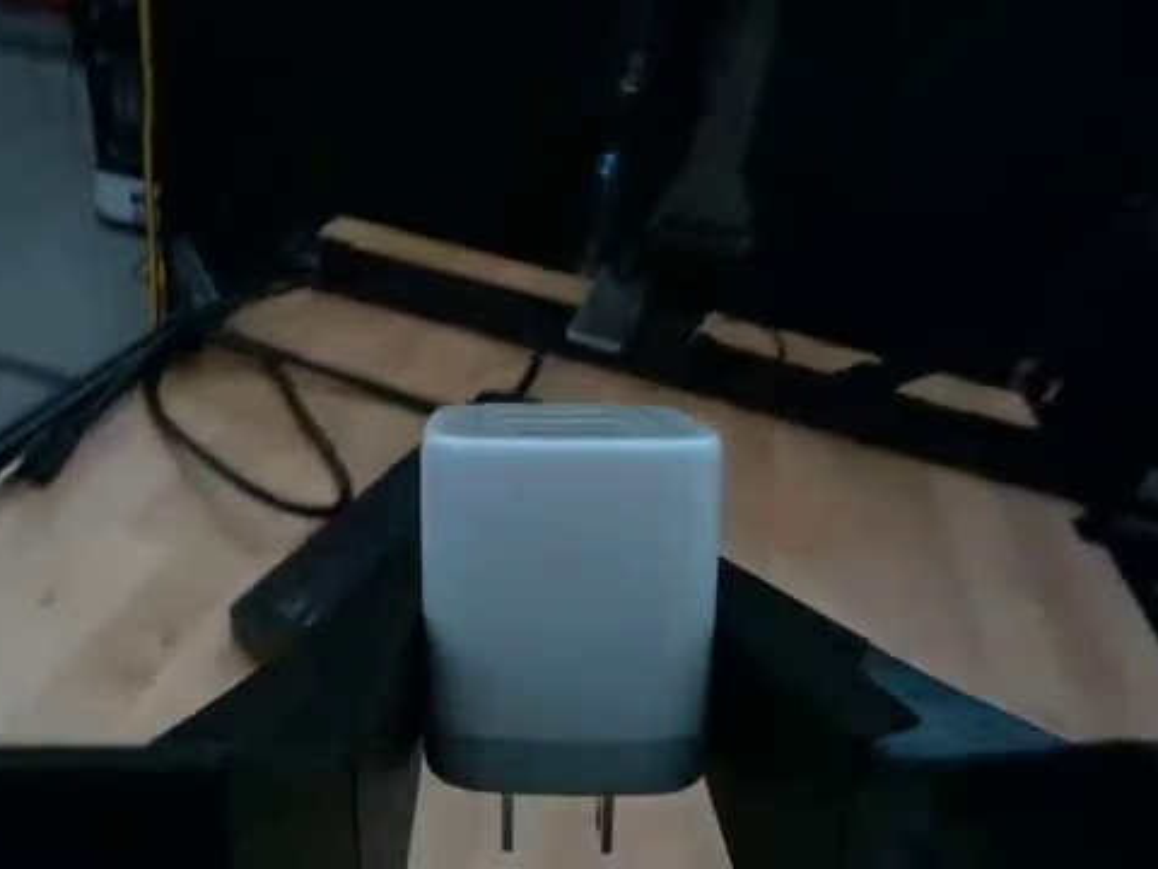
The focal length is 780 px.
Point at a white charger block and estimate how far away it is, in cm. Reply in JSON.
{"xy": [570, 486], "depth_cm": 8.1}
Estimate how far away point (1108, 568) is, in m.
0.565
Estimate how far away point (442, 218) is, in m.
1.206
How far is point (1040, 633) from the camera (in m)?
0.499
